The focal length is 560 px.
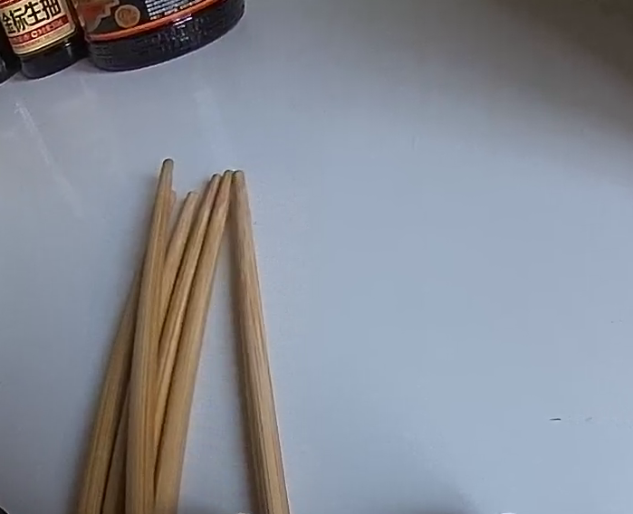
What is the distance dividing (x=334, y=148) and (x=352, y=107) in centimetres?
3.2

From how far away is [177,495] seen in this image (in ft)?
0.423

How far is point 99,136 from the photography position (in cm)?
26.4

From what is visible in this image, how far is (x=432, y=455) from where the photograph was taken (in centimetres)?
12.7

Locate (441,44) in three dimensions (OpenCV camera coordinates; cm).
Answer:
(6.1, -11.6, 27.6)

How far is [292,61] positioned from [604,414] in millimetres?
227

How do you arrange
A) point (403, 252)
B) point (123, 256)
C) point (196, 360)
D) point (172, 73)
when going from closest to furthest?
point (196, 360), point (403, 252), point (123, 256), point (172, 73)

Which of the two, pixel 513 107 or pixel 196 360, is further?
pixel 513 107

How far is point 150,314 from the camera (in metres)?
0.159

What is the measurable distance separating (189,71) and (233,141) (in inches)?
3.56

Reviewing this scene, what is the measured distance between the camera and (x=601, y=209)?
7.02 inches

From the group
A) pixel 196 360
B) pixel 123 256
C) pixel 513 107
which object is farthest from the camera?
pixel 513 107

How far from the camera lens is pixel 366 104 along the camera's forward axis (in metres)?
0.239

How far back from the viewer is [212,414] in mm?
145

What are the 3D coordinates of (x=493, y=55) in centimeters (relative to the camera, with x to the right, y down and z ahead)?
(8.5, -10.8, 26.3)

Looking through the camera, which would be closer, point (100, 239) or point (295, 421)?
point (295, 421)

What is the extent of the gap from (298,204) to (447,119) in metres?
0.076

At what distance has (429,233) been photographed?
7.02 inches

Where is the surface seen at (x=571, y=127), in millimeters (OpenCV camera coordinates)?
(104, -60, 214)

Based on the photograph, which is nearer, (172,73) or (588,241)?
(588,241)

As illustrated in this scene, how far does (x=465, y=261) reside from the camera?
0.169 metres

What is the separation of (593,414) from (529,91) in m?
0.162

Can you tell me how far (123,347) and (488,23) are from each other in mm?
259
